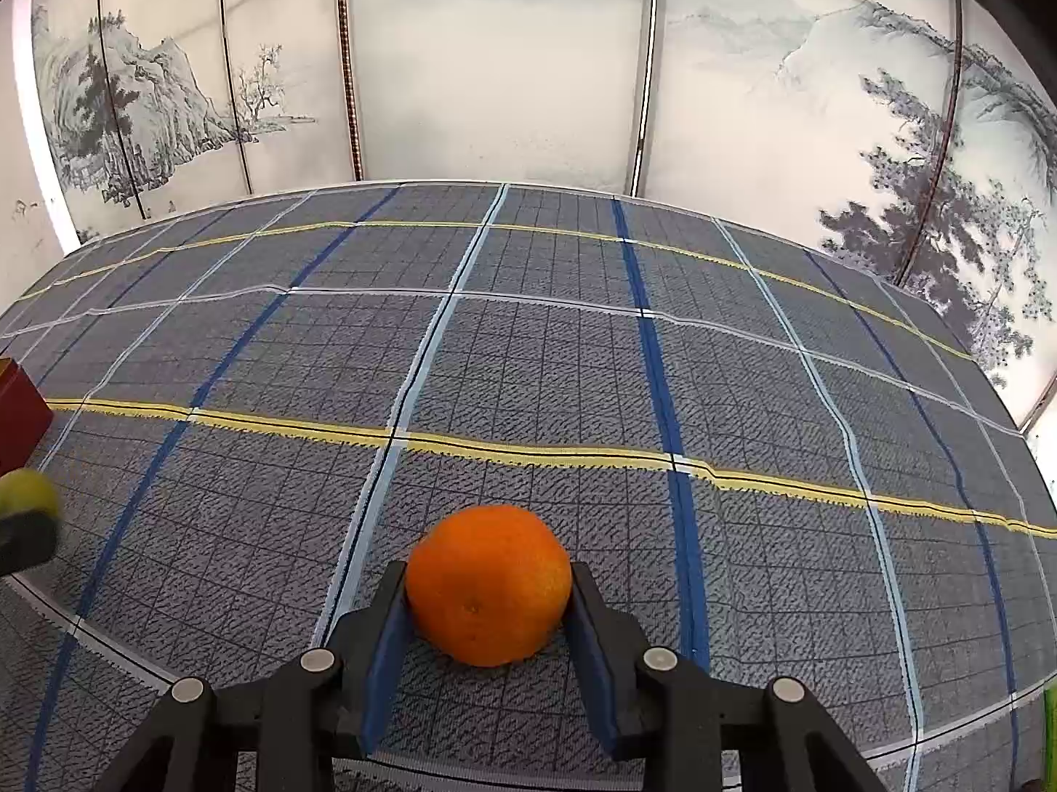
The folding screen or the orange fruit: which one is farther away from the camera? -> the folding screen
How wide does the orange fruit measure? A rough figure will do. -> 4 centimeters
